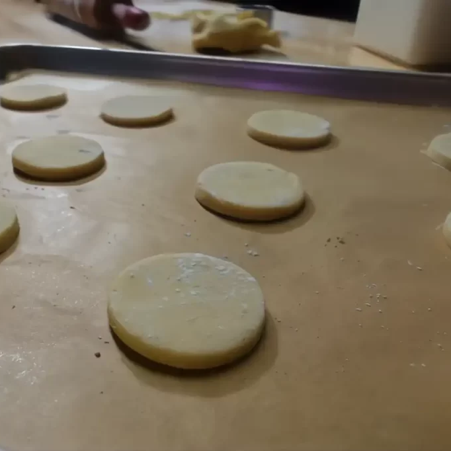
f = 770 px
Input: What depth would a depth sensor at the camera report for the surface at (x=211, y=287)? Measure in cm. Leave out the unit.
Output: 32.7
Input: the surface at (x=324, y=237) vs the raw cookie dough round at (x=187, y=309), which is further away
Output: surface at (x=324, y=237)
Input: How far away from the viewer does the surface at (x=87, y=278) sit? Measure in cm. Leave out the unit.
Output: 34.6
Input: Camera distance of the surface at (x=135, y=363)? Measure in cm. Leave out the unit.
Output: 30.0
